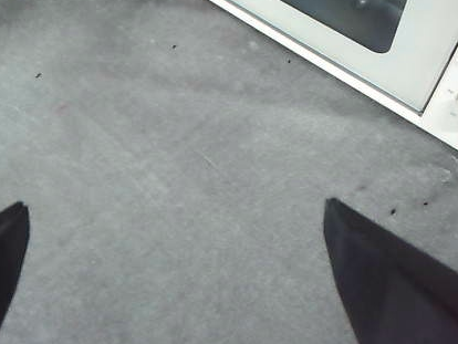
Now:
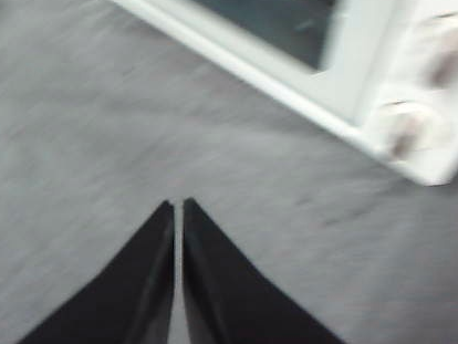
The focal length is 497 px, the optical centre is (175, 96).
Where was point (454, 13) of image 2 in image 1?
out of view
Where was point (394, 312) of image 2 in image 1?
out of view
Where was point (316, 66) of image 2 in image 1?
[383, 44]
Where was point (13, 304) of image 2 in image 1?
[58, 281]
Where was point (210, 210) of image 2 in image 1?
[260, 193]
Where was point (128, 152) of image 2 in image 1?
[174, 130]
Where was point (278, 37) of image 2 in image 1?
[335, 11]
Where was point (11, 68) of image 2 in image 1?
[55, 40]
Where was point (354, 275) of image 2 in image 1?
hidden
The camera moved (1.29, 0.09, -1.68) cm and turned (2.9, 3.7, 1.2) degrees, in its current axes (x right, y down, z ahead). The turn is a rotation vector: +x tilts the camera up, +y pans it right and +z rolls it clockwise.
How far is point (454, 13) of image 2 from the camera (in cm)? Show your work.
Same point in image 1: out of view, so can't triangulate
Depth ~ 23.3 cm
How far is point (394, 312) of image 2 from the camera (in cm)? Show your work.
Same point in image 1: out of view, so can't triangulate
Depth ~ 31.9 cm
